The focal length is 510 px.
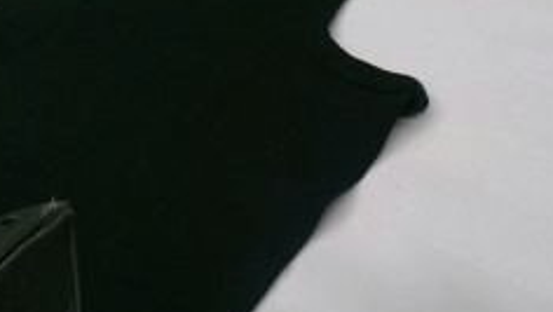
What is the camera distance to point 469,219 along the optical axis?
20.1cm

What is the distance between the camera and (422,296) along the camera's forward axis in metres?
0.18

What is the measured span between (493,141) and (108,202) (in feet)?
0.58

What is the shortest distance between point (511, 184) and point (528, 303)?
2.19 inches

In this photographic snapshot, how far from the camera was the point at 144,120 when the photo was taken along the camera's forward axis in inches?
10.87

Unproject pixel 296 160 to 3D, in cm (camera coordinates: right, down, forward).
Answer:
(0.9, 0.2, 23.8)

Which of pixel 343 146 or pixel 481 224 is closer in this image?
pixel 481 224

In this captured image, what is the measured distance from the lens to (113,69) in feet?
1.05

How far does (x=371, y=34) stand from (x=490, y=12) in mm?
71

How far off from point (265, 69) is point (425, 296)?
162mm

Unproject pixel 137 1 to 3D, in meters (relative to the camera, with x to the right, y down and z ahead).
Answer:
(-0.103, -0.114, 0.380)

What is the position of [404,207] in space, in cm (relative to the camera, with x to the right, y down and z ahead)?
(5.3, 2.2, 21.1)

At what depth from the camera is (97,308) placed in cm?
19.3

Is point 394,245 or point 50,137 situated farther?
point 50,137

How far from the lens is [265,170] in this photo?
237mm

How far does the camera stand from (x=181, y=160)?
249mm

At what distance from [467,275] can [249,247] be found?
84mm

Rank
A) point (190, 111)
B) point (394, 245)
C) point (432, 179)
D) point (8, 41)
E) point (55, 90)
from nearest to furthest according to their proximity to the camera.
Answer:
1. point (394, 245)
2. point (432, 179)
3. point (190, 111)
4. point (55, 90)
5. point (8, 41)

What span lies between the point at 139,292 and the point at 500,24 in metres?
0.24

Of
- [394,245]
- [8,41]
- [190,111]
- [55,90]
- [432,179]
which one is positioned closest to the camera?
[394,245]

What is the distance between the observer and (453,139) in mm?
235

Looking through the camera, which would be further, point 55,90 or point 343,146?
point 55,90

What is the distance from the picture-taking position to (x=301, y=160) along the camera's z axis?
23.7 centimetres
